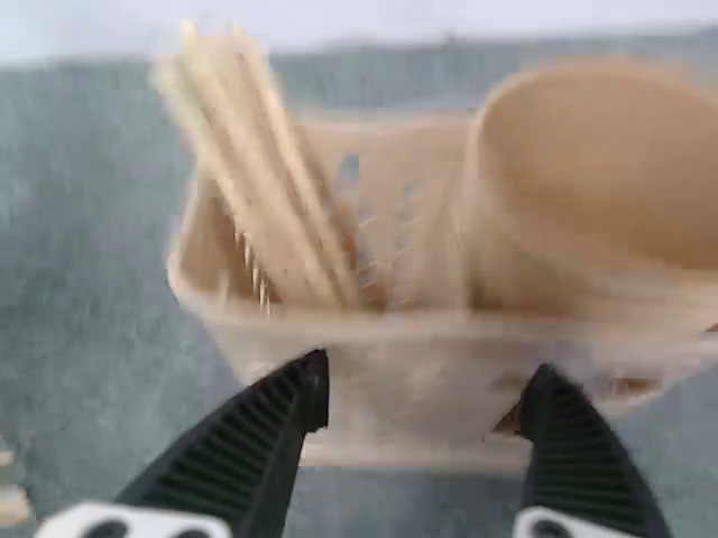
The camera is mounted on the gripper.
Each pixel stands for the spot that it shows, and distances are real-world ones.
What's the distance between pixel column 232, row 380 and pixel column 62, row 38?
approx 322 mm

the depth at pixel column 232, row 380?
255 mm, roughly.

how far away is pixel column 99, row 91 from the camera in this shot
The camera is 360 mm from pixel column 99, row 91.

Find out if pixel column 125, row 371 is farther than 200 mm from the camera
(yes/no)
Yes

